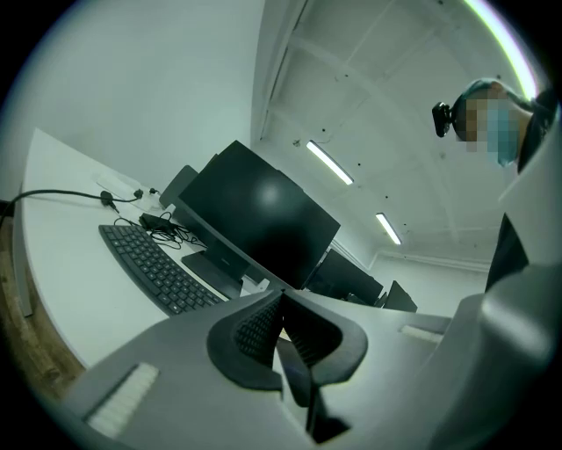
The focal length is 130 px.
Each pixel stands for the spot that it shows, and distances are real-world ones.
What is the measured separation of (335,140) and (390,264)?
3851mm

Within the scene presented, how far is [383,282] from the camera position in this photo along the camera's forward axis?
10.179 feet

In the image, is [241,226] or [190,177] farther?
[190,177]

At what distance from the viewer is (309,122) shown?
241.3 centimetres

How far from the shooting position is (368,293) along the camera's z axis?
0.898m

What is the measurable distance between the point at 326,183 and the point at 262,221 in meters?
3.630

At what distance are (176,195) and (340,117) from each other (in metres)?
2.846

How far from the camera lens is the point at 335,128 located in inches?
87.19

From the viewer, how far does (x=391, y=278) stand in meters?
3.014

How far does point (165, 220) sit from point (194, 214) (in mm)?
137

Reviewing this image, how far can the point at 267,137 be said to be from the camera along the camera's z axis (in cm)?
341.7

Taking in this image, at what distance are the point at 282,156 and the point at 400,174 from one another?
9.425 ft

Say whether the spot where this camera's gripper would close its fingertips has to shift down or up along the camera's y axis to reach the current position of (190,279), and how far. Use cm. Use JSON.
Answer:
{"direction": "down", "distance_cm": 7.5}

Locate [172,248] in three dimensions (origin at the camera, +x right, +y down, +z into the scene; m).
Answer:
(-0.332, 0.074, 0.338)

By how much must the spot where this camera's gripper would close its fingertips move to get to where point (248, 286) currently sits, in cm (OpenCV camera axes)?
(-14.3, 20.9, 41.3)

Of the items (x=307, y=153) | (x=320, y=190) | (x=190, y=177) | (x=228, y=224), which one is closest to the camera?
(x=228, y=224)

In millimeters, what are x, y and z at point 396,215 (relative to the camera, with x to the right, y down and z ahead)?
(3022, -218, 2820)

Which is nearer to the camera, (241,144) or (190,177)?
(241,144)

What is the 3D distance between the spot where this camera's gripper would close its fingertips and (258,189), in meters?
0.376

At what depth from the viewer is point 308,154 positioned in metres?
3.146

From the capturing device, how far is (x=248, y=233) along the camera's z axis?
0.413 m

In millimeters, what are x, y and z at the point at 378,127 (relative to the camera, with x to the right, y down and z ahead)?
(1687, -1674, 1691)

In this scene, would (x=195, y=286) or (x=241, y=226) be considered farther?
(x=241, y=226)

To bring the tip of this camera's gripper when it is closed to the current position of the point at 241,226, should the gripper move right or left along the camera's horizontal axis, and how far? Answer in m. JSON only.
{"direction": "left", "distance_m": 0.134}

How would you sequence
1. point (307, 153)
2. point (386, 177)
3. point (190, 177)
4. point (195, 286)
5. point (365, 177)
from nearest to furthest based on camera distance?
point (195, 286), point (190, 177), point (386, 177), point (365, 177), point (307, 153)

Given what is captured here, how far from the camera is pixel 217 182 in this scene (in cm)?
40.6

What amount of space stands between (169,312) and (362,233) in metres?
4.486
